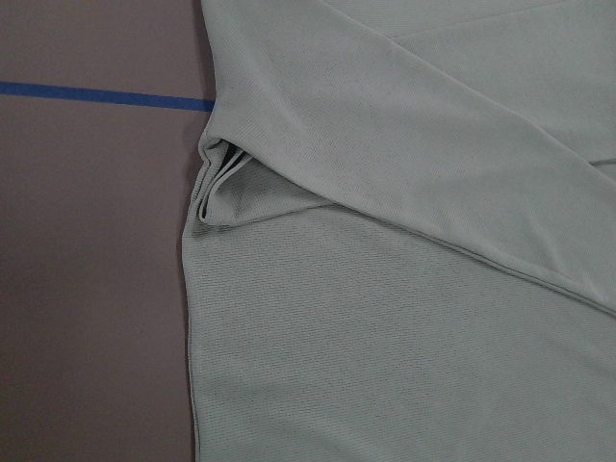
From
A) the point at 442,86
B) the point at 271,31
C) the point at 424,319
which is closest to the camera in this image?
the point at 424,319

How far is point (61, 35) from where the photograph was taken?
13.47 inches

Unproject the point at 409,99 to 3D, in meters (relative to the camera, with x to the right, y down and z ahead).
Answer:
(0.091, -0.121, 0.404)

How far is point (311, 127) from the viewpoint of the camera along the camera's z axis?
37.4 cm

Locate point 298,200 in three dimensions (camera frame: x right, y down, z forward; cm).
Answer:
(-0.8, -2.6, 35.7)

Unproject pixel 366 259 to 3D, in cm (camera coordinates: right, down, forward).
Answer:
(4.7, 2.1, 36.2)

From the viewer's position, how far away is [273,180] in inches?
14.01

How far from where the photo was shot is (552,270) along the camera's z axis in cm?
40.1

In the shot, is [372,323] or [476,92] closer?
[372,323]

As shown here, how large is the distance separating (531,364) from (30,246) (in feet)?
1.313

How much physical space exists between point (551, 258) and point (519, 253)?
34 millimetres

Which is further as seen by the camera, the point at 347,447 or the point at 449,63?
the point at 449,63

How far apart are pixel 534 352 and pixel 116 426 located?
332 mm

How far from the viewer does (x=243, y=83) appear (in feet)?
1.209

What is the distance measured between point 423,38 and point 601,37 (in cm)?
21.7

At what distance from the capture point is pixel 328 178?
36.6 centimetres

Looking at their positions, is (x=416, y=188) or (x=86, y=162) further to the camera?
(x=416, y=188)

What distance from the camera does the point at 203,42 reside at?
1.211ft

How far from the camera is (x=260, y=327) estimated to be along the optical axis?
331 millimetres

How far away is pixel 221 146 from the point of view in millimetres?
349

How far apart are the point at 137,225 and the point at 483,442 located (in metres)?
0.316

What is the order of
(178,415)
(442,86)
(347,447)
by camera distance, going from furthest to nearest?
(442,86), (347,447), (178,415)

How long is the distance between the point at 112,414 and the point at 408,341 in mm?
221
